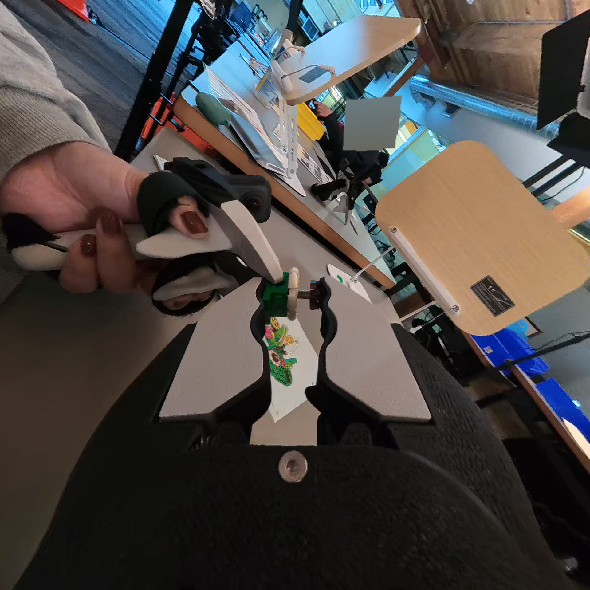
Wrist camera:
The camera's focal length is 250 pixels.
So how far away from us is the surface at column 286, row 336 in this picture? (in centimeters) Reply in plain English.
Around 33.7 centimeters.
depth from camera for the surface at column 59, row 363
(in centimeters) Reply in plain English.
15.8 centimeters from the camera.
How distant is the surface at column 229, row 170 from the surface at column 532, row 309? (in centimeters) Reply in plain English.
About 64.4 centimeters apart.
What's the straight distance from the surface at column 532, row 117 over to the surface at column 286, row 336? (in centimeters) Reply in plain English.
Estimated: 473.9 centimeters.
In this image, is the surface at column 229, row 170 over 30 centimeters away from the camera?
Yes.
